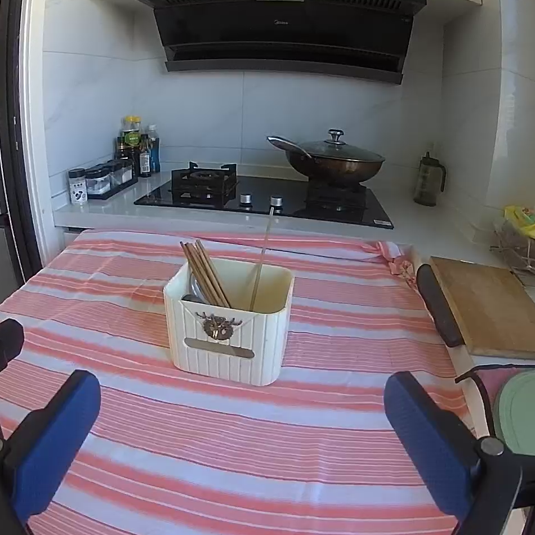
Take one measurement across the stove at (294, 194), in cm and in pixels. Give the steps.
True size ~ 70.9 cm
Opposite edges: (166, 182), (379, 203)
Apparent size = sqrt((379 - 166)**2 + (203 - 182)**2) = 214 px
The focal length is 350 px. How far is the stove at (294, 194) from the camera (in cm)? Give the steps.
Distance = focal length * true size / apparent size = 350 * 70.9 / 214 = 116.0 cm
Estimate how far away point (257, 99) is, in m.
1.238
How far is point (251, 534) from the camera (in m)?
0.271
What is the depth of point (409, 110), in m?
1.122
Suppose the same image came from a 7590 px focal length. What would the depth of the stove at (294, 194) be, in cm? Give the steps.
Distance = focal length * true size / apparent size = 7590 * 70.9 / 214 = 2514.6 cm
